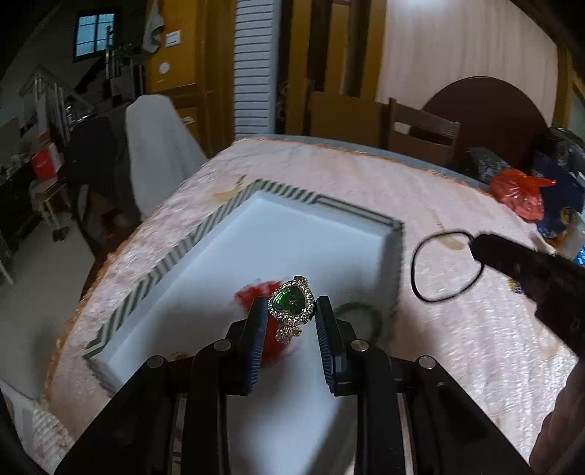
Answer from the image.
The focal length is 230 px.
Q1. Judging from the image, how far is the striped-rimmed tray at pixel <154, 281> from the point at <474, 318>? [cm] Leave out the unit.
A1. 37.6

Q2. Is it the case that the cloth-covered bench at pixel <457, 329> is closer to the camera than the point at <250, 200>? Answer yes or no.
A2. Yes

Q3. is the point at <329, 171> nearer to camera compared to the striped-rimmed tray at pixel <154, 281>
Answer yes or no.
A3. No

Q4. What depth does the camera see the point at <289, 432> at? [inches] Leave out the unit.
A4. 5.0

